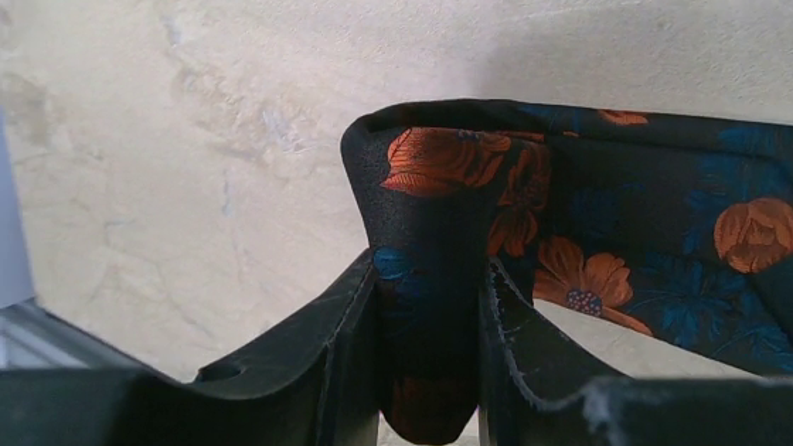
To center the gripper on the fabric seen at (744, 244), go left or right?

right

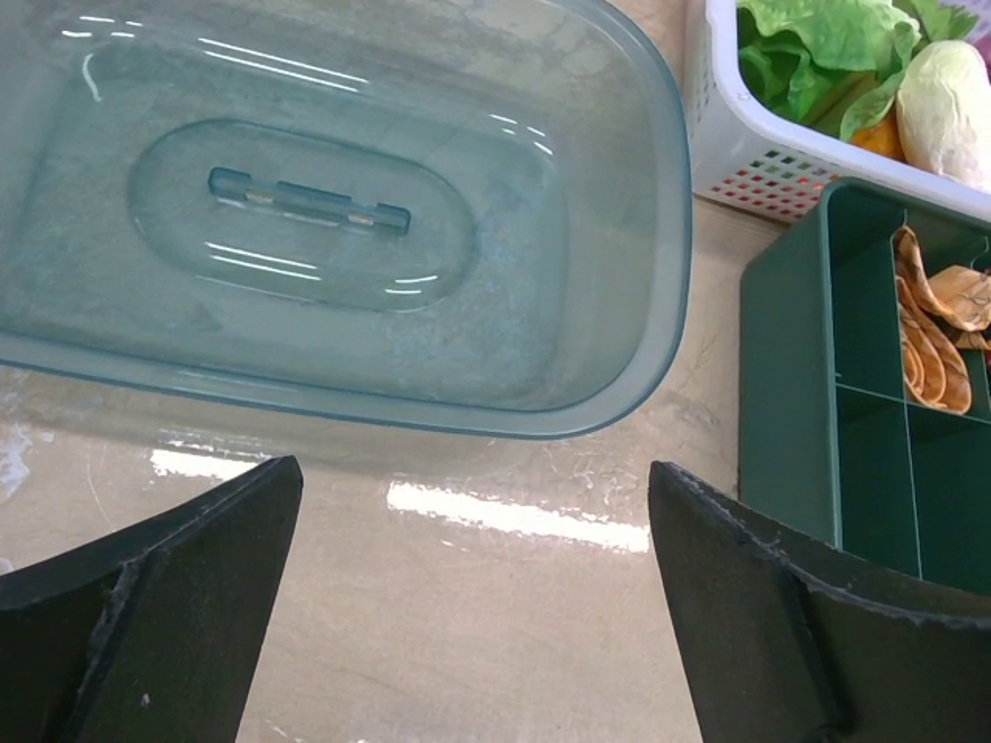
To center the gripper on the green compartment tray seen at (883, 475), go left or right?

right

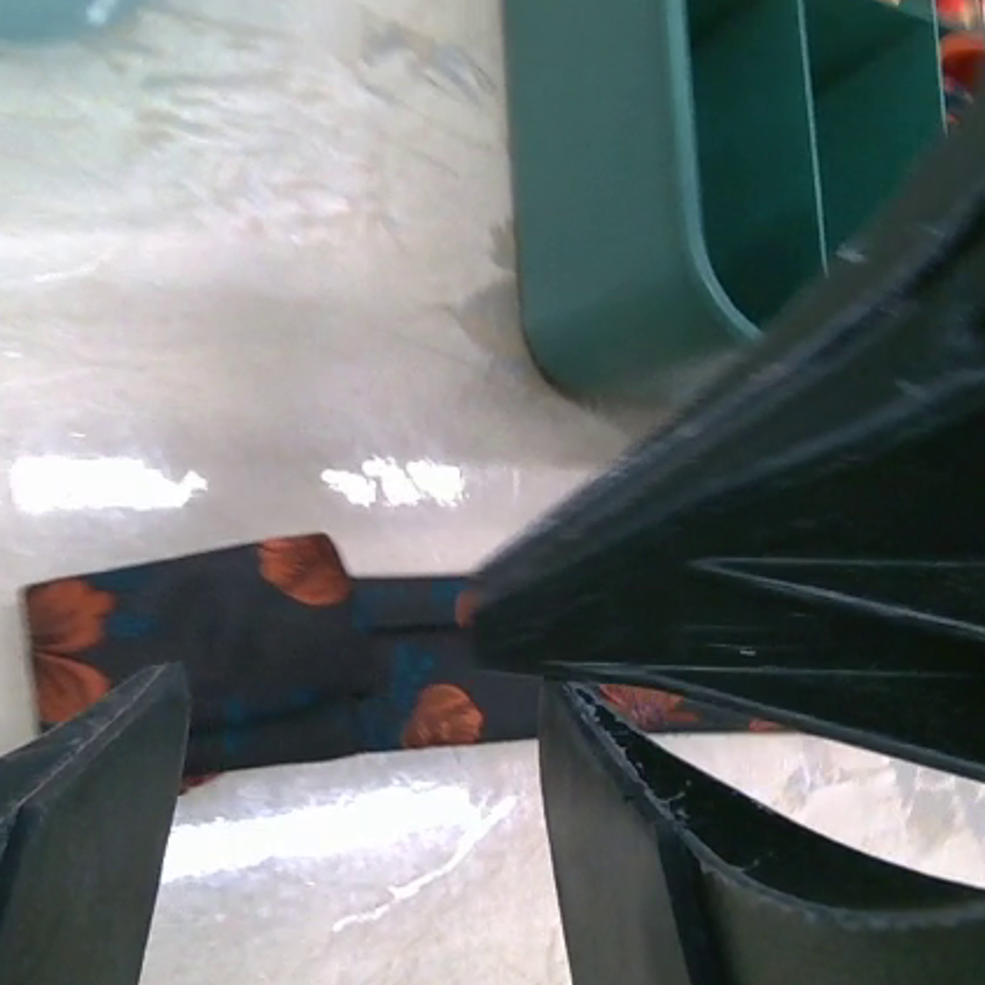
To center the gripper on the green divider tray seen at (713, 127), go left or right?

right

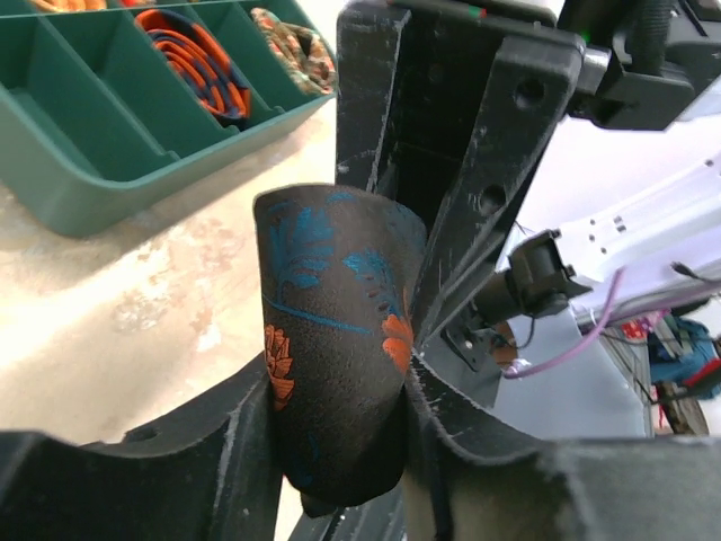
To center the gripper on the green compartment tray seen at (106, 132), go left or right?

left

